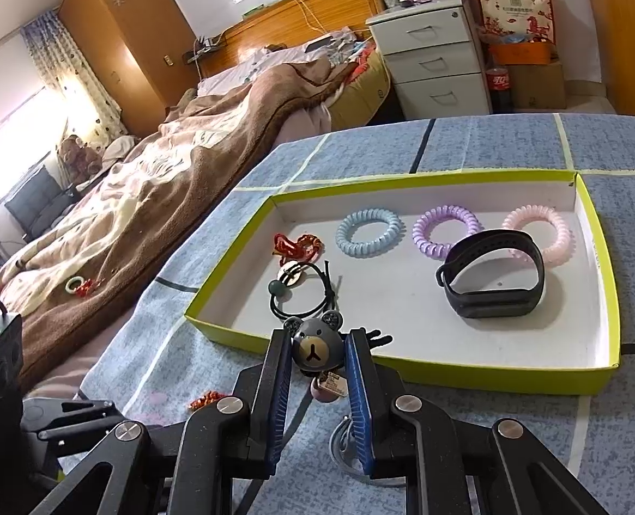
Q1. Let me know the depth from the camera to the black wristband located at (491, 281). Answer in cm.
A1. 19.0 cm

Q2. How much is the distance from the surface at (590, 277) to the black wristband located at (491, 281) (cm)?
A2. 6.8 cm

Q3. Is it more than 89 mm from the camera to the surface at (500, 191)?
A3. Yes

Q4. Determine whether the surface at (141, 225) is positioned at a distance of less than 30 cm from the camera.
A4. No

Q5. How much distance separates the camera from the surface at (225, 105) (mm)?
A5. 1389 mm

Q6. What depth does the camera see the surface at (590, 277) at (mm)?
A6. 154 mm

